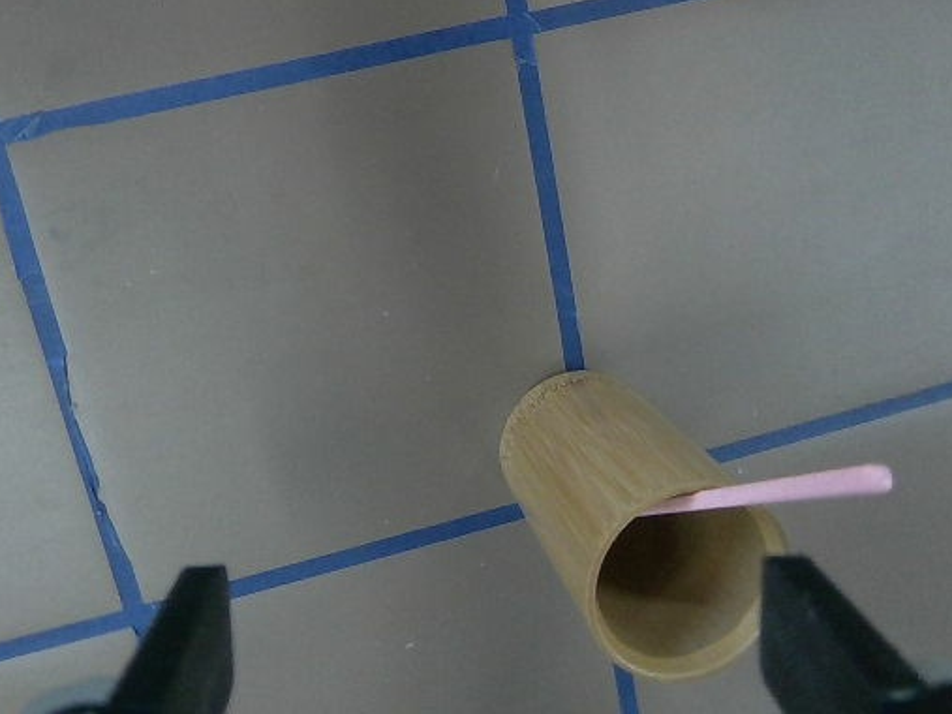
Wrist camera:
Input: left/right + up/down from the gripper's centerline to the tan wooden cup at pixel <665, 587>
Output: Right: 3.6 in, then down: 4.2 in.
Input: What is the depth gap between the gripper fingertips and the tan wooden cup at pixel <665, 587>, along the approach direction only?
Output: 8.3 in.
